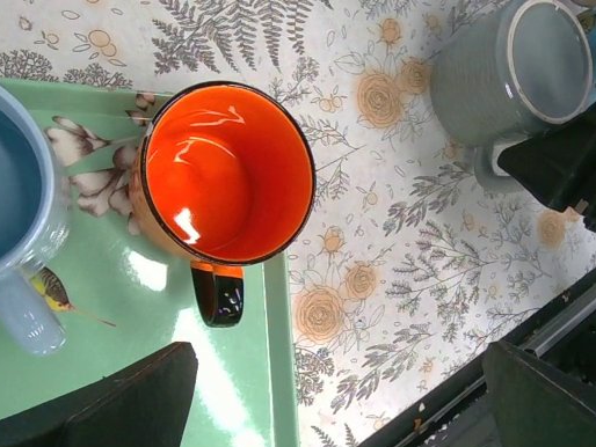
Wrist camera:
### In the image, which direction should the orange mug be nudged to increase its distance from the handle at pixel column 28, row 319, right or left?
right

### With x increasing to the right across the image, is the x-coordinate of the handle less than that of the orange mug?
yes

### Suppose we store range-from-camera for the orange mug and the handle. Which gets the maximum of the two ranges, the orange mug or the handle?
the orange mug

